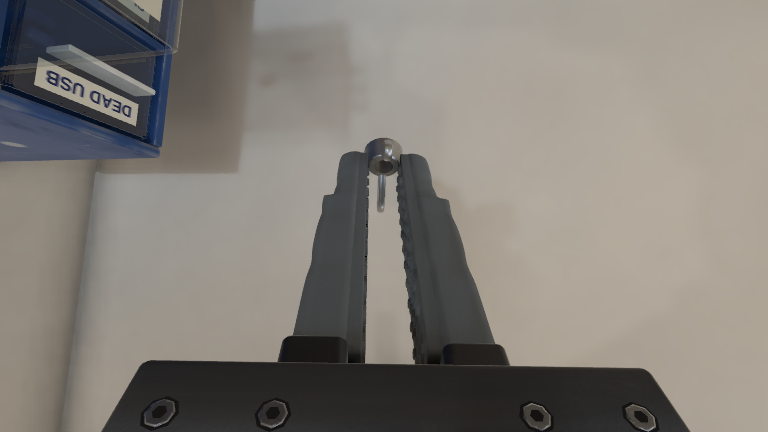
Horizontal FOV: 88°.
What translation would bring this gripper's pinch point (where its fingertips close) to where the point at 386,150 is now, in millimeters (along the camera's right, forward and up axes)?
(1, -26, 5)

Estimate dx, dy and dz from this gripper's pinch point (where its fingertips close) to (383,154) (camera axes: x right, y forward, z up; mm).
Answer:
(0, -22, 4)

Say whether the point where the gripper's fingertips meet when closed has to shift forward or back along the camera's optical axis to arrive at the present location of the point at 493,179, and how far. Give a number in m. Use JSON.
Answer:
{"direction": "forward", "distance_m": 0.158}

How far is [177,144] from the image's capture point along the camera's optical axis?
40.5 centimetres

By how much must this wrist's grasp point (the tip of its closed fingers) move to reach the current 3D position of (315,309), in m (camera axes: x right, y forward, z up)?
(-0.014, -0.082, -0.039)

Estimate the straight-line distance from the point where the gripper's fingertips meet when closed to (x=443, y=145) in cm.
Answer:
18.3

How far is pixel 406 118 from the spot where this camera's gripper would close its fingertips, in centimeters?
19.5

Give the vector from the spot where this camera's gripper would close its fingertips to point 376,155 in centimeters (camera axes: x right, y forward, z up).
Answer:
(-0.3, -1.0, 0.5)

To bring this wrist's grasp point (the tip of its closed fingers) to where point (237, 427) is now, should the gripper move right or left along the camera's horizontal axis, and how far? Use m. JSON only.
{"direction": "left", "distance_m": 0.019}

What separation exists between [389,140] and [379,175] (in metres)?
0.022

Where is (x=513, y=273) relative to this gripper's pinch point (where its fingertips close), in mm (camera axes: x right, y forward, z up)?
(102, 145, -64)

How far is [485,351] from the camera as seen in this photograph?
0.077 m

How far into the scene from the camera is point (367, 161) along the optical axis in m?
0.154

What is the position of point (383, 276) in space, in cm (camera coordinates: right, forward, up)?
(0.0, 33.7, -5.1)

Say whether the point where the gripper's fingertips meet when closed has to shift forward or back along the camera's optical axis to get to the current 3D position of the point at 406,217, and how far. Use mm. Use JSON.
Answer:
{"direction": "back", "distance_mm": 40}

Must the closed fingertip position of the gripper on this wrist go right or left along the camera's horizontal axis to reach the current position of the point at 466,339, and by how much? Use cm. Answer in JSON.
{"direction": "right", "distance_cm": 1.7}

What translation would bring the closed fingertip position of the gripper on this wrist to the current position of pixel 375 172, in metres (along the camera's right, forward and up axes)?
(-0.003, -0.003, -0.001)

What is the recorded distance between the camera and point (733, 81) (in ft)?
0.959
